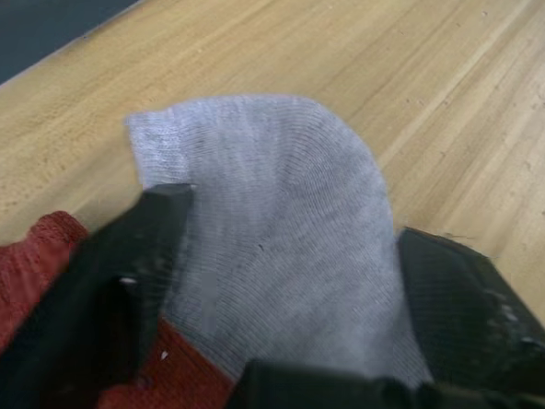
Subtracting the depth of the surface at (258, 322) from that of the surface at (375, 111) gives forty-nine millimetres.
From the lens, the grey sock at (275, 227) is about ninety-nine millimetres away.
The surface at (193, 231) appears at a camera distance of ninety-eight millimetres.
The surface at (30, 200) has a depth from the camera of one hundred twelve millimetres.
